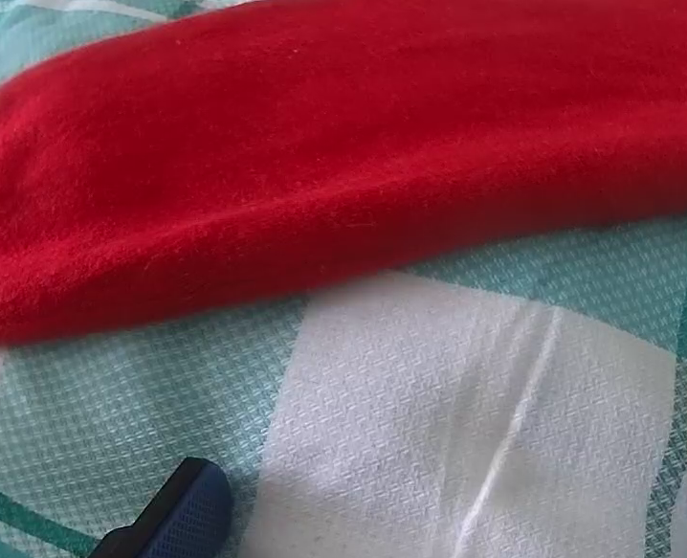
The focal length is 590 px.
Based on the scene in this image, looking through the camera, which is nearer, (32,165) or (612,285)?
(612,285)

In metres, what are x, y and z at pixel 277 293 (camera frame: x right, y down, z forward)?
(-0.013, 0.003, 0.116)

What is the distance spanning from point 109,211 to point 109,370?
3.8cm

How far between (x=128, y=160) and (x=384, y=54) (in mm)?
69

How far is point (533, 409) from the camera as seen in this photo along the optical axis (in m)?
0.092

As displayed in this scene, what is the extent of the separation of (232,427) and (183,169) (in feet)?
0.202

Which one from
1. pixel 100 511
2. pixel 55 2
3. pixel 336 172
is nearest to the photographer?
pixel 100 511

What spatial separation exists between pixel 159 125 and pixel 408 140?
0.203ft

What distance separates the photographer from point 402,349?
0.102 metres

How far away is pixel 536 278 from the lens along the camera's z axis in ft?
0.352

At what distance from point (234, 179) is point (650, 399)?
9.6 cm

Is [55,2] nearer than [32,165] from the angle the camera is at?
No

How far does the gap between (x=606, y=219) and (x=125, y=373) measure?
0.102m

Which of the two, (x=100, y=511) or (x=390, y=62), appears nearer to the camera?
(x=100, y=511)

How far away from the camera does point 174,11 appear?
186 mm

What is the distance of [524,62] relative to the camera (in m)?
0.138

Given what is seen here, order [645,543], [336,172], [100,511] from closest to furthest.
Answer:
[645,543] → [100,511] → [336,172]

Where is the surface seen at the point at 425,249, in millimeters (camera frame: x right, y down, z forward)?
(16, -6, 114)

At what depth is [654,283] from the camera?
10.4cm

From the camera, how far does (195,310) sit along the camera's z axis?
117 mm

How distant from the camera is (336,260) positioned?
0.376 ft

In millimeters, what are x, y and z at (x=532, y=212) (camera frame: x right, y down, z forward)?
(37, -13, 113)

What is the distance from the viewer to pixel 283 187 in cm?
12.6
